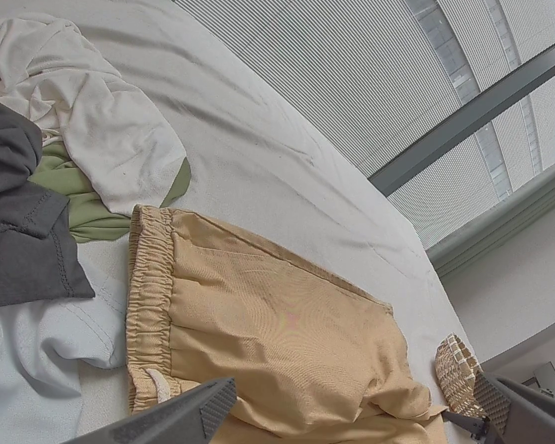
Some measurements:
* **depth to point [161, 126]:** 12 inches
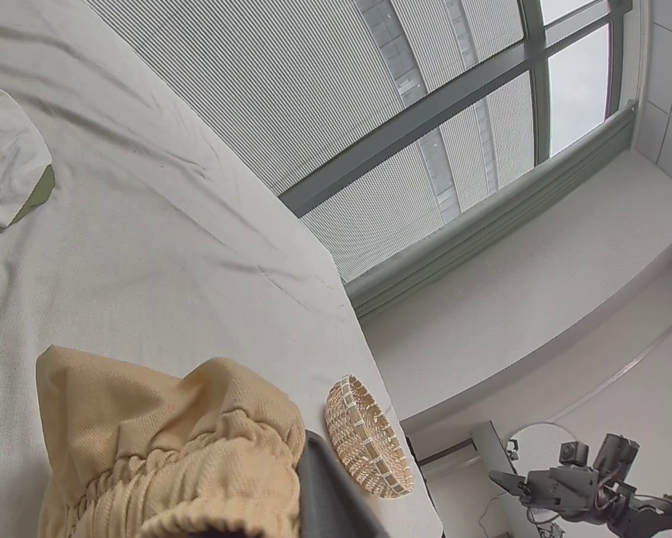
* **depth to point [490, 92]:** 53 inches
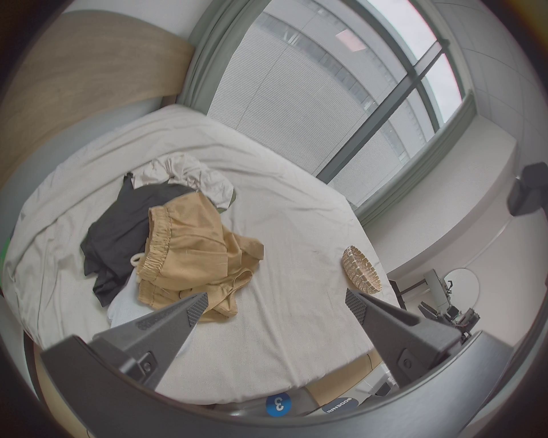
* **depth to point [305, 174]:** 52 inches
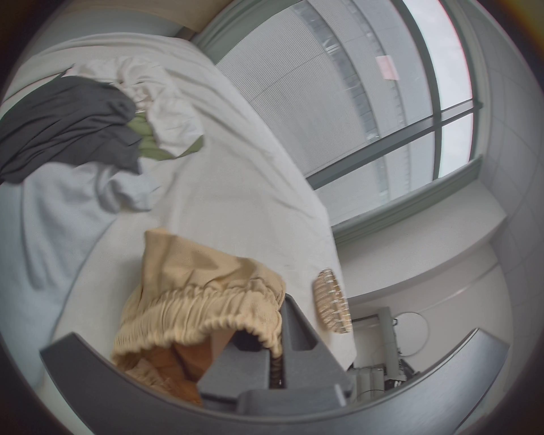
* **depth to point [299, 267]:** 20 inches
